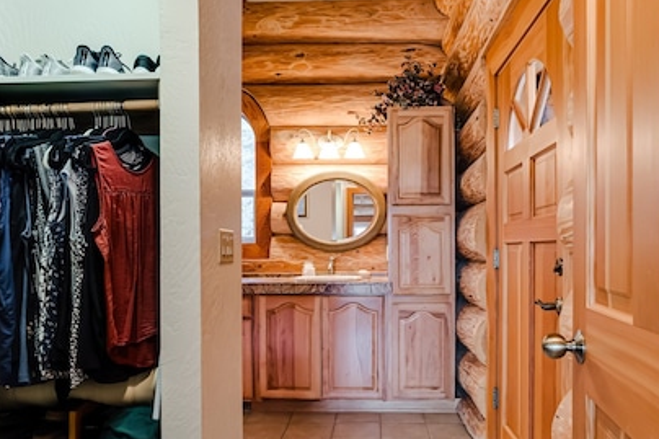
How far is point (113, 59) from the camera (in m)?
1.656
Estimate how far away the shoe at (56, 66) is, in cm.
159.2
